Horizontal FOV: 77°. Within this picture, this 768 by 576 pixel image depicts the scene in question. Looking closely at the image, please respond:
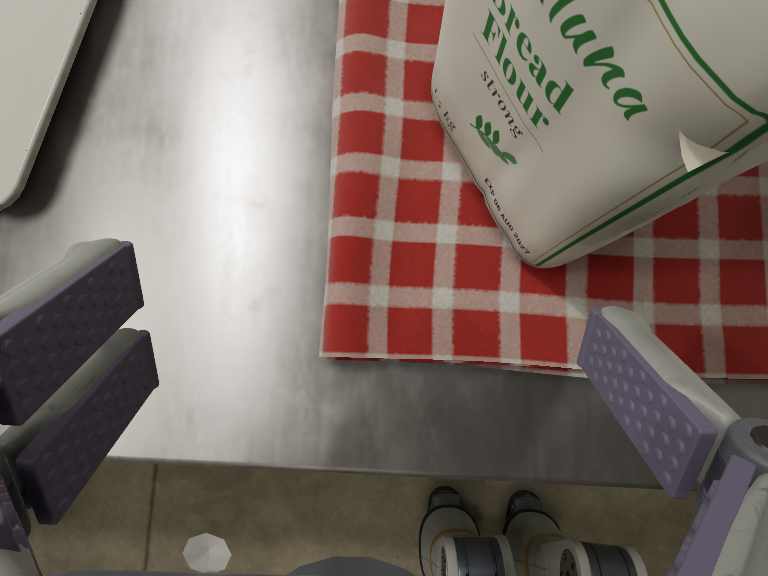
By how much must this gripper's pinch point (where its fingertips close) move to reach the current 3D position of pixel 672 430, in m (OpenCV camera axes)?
(0.061, 0.018, -0.037)

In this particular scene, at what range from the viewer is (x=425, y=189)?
255 mm

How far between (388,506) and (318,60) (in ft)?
3.192

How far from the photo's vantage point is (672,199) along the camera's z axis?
0.137 m

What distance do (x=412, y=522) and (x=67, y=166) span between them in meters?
0.983

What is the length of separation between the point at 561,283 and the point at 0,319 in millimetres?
227

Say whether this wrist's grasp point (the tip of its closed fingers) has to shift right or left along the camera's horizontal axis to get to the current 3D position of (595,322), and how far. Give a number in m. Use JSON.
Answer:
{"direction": "right", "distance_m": 0.060}

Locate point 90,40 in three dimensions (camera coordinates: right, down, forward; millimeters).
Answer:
(-167, -141, 275)

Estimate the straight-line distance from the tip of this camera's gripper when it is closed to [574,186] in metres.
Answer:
0.082

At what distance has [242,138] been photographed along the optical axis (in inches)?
10.43

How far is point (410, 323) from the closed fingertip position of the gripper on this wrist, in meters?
0.113

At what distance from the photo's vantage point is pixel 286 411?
0.245 metres

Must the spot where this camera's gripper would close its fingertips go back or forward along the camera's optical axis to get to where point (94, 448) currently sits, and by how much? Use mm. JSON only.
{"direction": "back", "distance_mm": 23}

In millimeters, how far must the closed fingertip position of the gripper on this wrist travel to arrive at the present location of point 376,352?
107

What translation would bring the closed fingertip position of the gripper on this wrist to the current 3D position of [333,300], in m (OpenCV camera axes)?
(-0.020, -0.004, 0.103)

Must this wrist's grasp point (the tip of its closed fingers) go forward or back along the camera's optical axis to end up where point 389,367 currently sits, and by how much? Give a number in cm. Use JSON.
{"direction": "forward", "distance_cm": 11.4}

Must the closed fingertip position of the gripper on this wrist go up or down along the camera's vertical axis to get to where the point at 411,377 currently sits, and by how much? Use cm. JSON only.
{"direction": "down", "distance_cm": 3.5}

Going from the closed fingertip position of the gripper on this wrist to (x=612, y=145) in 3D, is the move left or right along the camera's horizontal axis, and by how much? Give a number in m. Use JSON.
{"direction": "right", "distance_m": 0.066}

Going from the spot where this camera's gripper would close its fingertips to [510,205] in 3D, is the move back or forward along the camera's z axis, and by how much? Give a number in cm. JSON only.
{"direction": "forward", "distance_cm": 8.0}

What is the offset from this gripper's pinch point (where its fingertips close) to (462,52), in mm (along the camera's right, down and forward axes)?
(35, -101, 54)
